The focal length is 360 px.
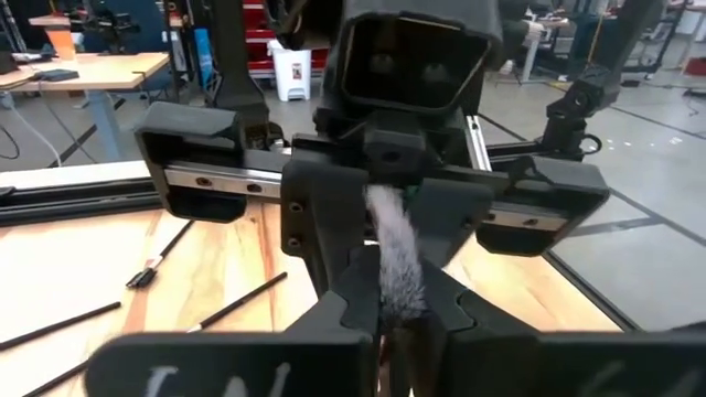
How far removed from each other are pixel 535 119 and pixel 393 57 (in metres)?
3.65

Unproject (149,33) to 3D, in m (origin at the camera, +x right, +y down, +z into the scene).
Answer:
(-1.214, -0.988, 2.078)

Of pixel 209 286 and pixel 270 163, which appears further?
pixel 209 286

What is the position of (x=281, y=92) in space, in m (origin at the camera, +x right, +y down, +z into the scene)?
(-0.755, -1.117, 3.632)

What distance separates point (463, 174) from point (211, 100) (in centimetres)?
39.9

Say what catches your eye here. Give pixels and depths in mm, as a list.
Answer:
- makeup brush [388,253]: 99 mm

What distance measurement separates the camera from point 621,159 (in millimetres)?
2804

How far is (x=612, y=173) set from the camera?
259.4 centimetres

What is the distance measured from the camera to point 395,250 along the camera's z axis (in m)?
0.10

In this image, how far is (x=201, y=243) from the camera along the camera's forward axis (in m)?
0.45

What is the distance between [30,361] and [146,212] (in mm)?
234

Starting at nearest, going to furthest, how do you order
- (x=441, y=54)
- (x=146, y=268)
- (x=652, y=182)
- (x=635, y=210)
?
1. (x=441, y=54)
2. (x=146, y=268)
3. (x=635, y=210)
4. (x=652, y=182)

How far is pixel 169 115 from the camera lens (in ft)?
0.40

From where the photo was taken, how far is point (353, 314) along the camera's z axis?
0.07 m

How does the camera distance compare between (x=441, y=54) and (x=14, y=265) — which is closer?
(x=441, y=54)

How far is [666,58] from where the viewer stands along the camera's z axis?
4.42m

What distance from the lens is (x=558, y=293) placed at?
39.1cm

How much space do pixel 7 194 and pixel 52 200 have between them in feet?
0.17
